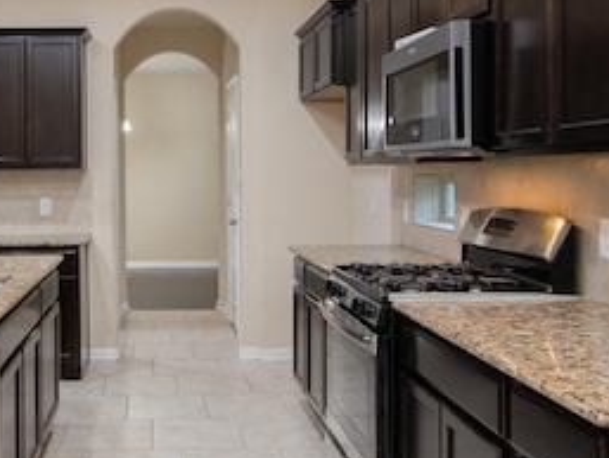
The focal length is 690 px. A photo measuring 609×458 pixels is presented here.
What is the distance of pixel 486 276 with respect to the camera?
3.00 m

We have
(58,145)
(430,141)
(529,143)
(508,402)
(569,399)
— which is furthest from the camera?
(58,145)

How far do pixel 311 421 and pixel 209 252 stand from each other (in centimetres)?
626

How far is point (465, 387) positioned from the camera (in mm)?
2063

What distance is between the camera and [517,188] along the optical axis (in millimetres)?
3084

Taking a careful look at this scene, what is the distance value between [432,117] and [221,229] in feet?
14.9

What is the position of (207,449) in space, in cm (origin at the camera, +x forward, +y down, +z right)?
(353, 108, -51)

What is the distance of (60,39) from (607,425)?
4067 mm

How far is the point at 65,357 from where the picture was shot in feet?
14.4

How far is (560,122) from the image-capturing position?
2.10 meters

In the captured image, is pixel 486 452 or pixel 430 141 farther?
pixel 430 141

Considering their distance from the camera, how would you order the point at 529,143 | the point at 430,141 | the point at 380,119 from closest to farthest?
the point at 529,143
the point at 430,141
the point at 380,119

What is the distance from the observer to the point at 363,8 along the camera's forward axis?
382cm

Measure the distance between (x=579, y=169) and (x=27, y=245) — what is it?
318 centimetres

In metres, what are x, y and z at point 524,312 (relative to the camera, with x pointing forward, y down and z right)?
(2.40, 0.24, 0.66)

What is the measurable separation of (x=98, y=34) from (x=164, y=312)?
304 centimetres

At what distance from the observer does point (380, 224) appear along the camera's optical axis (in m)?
4.76

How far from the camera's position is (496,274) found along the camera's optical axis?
9.84 ft

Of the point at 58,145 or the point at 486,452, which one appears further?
the point at 58,145

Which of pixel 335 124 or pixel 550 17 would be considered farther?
pixel 335 124

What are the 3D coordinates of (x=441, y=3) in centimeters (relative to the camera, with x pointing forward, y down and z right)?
(273, -86, 50)

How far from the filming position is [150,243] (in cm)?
974

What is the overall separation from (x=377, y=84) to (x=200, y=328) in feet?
10.5
